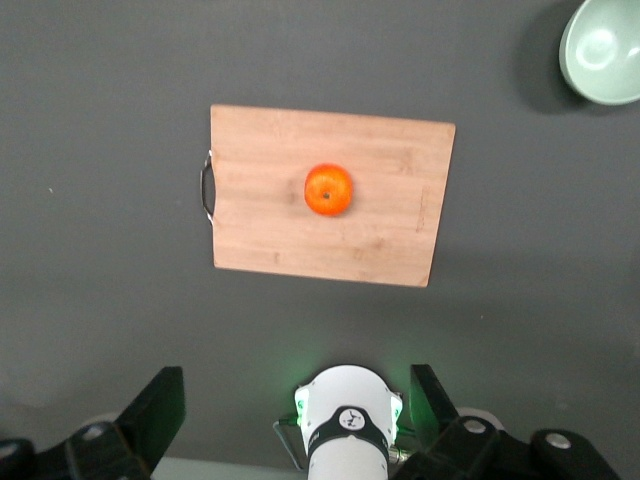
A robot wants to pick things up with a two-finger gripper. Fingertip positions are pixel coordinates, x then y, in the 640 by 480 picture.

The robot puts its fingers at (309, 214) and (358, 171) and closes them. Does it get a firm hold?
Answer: Yes

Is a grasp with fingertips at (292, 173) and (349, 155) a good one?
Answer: No

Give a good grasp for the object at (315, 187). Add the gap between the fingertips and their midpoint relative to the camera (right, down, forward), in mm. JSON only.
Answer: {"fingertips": [[298, 181], [358, 196]], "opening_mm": 83, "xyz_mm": [8, -75, 523]}

